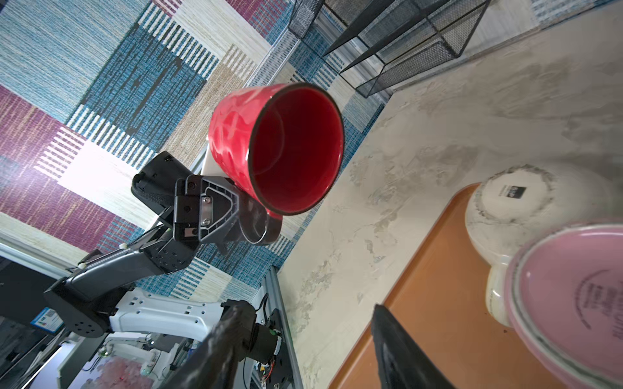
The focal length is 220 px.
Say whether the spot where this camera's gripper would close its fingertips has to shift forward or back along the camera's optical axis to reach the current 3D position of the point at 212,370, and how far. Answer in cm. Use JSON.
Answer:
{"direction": "back", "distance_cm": 3.0}

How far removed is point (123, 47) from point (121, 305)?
62.0 cm

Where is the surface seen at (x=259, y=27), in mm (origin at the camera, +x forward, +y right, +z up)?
(684, -152, 482)

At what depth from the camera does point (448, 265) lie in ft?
0.934

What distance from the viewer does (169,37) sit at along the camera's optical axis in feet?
2.046

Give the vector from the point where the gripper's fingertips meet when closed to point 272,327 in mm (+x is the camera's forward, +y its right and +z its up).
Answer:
(455, -87, -269)

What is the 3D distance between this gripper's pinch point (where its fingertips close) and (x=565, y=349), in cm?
12.4

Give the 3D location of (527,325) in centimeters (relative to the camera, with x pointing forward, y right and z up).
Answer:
(11.7, 11.7, -6.7)

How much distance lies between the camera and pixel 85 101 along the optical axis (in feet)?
1.943

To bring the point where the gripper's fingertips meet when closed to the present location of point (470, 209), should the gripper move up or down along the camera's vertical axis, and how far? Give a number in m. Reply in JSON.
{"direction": "up", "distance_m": 0.034}

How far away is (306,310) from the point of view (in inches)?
19.37

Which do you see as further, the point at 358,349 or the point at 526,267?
the point at 358,349

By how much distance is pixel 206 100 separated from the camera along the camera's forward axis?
2.204 ft

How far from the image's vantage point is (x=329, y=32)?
2.381ft

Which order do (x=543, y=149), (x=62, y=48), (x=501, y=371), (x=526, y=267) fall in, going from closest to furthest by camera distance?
(x=526, y=267) → (x=501, y=371) → (x=543, y=149) → (x=62, y=48)

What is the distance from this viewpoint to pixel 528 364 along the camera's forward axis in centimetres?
18.7

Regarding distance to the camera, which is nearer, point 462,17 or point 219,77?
point 462,17

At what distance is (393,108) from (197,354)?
2.454ft

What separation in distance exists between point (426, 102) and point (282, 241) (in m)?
0.604

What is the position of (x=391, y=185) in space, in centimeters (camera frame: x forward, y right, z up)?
(48.2, 18.4, 1.3)

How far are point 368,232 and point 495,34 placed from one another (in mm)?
462

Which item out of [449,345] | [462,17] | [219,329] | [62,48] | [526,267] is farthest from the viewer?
[62,48]

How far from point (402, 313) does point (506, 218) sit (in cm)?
18.7

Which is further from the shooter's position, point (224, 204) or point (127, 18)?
point (127, 18)

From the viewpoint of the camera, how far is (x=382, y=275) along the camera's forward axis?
1.217 feet

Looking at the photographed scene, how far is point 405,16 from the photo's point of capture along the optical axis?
0.537m

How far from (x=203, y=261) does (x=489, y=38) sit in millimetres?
949
